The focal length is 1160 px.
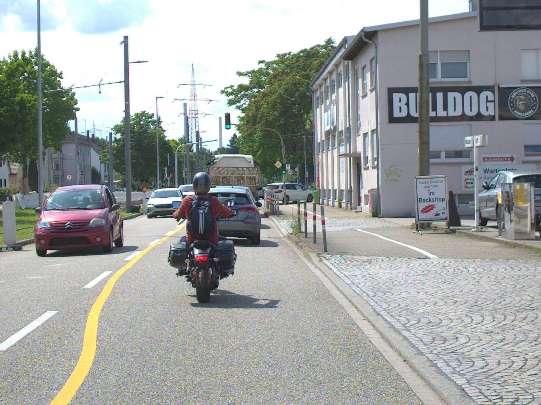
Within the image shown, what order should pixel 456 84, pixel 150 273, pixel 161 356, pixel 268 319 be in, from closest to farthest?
pixel 161 356
pixel 268 319
pixel 150 273
pixel 456 84

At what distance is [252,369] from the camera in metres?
9.51

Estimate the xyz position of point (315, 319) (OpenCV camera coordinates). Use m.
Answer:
(0.51, 1.32, 13.06)

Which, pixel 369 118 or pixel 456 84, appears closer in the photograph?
pixel 456 84

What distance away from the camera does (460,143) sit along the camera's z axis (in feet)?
152

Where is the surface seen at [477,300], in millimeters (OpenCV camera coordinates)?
(2528, 1189, 14176)

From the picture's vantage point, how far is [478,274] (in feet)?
59.3

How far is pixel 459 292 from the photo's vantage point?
50.9ft

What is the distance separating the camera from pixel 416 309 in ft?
44.5

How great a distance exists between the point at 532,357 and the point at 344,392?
214 centimetres

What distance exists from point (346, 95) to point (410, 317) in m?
52.2

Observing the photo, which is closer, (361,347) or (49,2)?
(361,347)

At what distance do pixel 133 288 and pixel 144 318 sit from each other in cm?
355

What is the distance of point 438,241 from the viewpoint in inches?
1053

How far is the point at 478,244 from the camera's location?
80.5 ft

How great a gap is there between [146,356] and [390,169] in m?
36.6

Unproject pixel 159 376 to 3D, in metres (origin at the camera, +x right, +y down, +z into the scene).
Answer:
(-0.88, 1.37, 9.15)

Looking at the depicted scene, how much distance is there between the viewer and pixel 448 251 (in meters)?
22.9

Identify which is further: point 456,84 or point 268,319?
point 456,84

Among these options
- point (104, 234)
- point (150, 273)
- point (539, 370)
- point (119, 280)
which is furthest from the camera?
point (104, 234)

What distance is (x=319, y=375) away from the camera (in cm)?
936

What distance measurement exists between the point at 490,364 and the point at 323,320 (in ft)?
12.5

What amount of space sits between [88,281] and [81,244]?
26.0 feet
